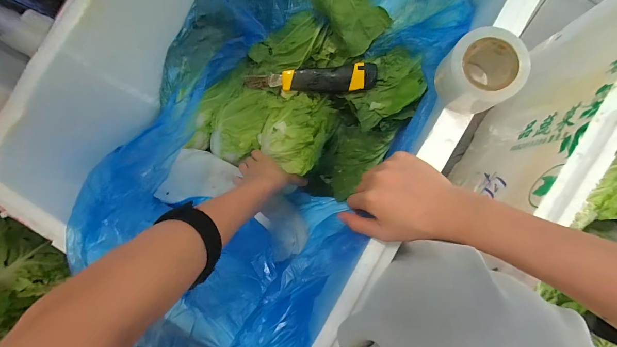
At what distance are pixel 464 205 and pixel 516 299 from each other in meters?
0.12

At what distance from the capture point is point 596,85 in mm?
314

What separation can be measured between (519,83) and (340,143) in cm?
31.3

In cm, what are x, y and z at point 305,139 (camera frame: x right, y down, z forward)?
(-0.5, -5.0, 43.4)

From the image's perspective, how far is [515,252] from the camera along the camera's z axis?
0.746 ft

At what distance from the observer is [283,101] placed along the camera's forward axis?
1.511 feet

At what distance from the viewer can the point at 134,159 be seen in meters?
0.40

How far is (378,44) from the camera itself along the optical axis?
1.455ft

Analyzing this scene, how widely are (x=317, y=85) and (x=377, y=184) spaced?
9.32 inches

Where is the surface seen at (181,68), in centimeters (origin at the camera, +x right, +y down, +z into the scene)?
(-20.1, -16.6, 46.6)

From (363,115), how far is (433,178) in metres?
0.20

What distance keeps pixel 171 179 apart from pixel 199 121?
109 millimetres

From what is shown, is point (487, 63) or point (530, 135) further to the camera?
point (530, 135)

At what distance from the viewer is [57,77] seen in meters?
0.32

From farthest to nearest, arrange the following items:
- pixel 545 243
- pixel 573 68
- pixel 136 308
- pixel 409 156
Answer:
pixel 573 68, pixel 409 156, pixel 545 243, pixel 136 308

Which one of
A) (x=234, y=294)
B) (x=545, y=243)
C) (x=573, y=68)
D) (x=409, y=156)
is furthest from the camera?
(x=573, y=68)

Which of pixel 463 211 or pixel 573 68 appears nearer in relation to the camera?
pixel 463 211

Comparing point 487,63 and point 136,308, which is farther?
point 487,63

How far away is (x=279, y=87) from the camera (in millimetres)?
456

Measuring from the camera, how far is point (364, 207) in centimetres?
27.6

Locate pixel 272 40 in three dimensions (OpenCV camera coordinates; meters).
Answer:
(-0.058, -0.212, 0.468)

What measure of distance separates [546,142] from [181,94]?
0.51 metres

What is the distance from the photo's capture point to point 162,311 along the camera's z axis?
0.674 ft
